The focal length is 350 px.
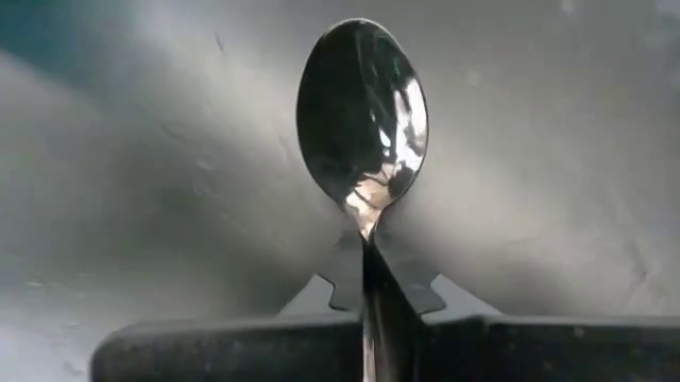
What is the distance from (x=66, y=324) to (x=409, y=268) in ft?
0.439

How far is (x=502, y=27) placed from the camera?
0.123 m

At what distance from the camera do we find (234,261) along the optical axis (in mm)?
125

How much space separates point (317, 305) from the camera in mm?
63

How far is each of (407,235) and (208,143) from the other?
8.1cm

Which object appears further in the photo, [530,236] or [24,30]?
[24,30]

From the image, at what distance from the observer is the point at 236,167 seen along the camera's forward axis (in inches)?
5.07

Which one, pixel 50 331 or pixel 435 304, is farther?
pixel 50 331

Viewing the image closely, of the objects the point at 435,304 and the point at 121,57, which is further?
the point at 121,57

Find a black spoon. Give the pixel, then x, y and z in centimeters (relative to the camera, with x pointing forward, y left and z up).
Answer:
(362, 111), at (11.7, -0.8, 2.7)

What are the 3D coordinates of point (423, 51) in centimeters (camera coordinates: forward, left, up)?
(12.5, -3.0, 5.1)

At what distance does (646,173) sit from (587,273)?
0.038 meters

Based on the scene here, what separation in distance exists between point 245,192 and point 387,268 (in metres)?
0.064

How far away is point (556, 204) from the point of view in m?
0.114

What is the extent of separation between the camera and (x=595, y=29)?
4.69 inches

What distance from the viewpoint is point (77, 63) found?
14.2cm

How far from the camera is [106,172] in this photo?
0.135m

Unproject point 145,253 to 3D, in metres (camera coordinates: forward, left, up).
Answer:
(0.129, 0.073, -0.023)
